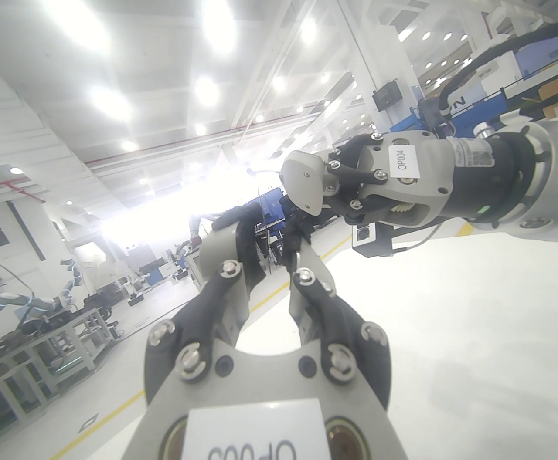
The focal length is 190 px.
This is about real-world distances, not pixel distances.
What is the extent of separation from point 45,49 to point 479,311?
7.949 m

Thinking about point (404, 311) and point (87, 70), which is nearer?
point (404, 311)

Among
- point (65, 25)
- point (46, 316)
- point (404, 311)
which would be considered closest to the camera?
point (404, 311)

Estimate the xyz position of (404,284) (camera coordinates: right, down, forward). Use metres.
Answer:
(0.321, 0.132, 0.458)

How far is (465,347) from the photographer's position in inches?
10.74

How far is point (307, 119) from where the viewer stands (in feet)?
25.370

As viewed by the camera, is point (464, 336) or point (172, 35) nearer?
point (464, 336)

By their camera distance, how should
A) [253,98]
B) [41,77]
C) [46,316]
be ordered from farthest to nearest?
[253,98]
[41,77]
[46,316]

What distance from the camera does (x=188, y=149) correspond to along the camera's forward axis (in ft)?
23.827

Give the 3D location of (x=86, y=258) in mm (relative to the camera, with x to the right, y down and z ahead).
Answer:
(-5890, 959, 6295)

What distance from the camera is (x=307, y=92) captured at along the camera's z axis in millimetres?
7252

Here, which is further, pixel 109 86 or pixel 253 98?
pixel 253 98

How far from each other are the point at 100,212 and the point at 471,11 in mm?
12639

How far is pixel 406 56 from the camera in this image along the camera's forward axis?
5.445 m

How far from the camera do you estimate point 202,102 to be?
628.8 centimetres

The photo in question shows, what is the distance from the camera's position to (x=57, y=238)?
19.062 feet

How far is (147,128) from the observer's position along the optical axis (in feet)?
20.322

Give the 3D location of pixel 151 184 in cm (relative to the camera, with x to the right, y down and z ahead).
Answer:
(-460.8, -174.4, 769.1)

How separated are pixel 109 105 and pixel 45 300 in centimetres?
512.1

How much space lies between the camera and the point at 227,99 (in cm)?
656.3

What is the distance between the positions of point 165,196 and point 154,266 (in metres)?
2.674

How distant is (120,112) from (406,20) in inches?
336.64

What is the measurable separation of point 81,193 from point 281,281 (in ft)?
24.628
